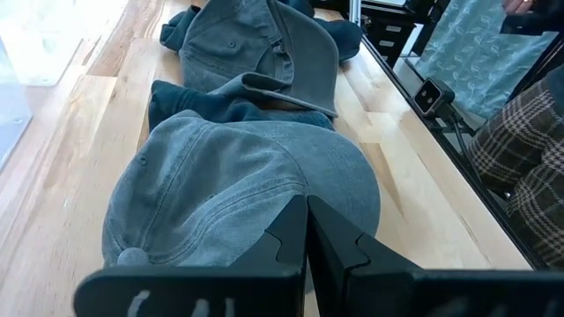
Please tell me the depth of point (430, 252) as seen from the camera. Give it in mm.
It's 293 mm away.
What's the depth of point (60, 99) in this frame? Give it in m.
Point (60, 99) sits about 0.334 m away.
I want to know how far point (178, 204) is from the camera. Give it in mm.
Roughly 200 mm.
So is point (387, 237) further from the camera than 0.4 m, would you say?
No
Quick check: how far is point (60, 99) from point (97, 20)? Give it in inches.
Approximately 8.6 in.
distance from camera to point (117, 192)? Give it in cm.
That's 19.3 cm.
